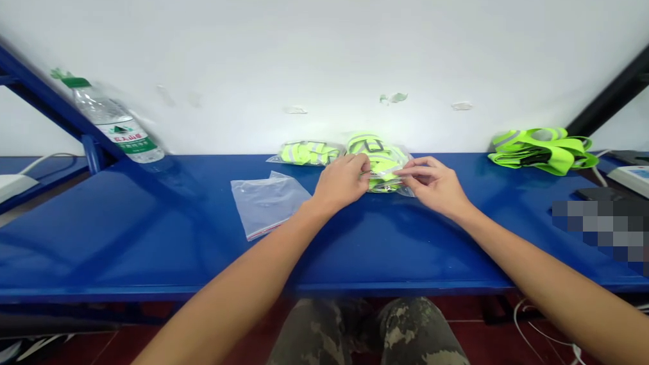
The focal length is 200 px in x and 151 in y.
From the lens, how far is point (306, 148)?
1.518 ft

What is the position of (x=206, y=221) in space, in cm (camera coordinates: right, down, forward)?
(-35.3, 15.8, 66.3)

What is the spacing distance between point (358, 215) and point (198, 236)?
533mm

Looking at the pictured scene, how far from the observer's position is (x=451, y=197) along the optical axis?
25.9 centimetres

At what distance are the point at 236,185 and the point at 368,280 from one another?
1.073 ft

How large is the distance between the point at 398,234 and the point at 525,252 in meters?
0.17

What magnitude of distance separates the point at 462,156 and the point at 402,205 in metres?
0.35

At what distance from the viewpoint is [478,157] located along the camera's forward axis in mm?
509

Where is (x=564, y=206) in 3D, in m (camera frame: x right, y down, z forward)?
(0.407, 0.055, 0.295)

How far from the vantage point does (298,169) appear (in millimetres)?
511

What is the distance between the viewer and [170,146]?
598 millimetres

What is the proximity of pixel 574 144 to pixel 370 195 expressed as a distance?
470 mm

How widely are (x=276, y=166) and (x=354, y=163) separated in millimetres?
298

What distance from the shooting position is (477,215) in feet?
0.81

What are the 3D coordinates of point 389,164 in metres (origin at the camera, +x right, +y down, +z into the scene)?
(0.113, -0.040, 0.340)

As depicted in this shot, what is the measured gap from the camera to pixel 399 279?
280mm

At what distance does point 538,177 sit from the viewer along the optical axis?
431 millimetres

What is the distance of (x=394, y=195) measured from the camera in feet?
1.22
